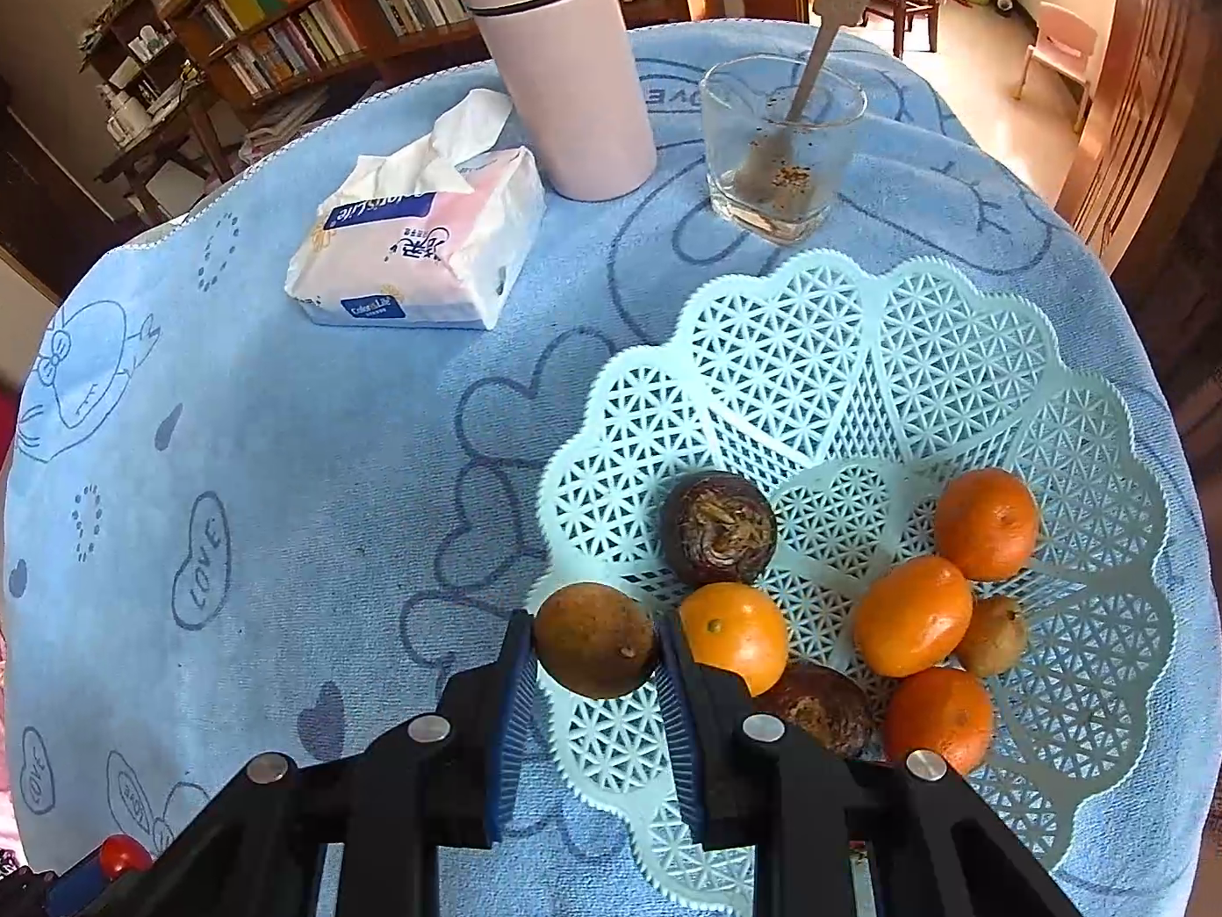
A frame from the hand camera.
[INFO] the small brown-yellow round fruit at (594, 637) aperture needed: 2.7 centimetres.
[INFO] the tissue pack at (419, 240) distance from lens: 21.8 centimetres.
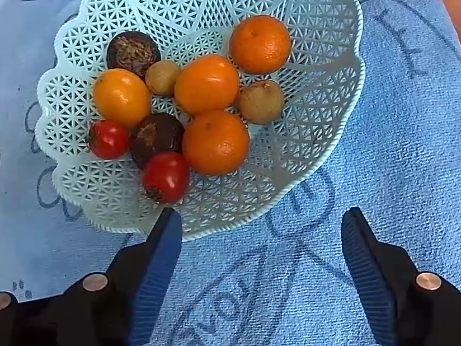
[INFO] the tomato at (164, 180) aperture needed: 2.6 centimetres.
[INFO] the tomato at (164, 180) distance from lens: 17.9 centimetres.
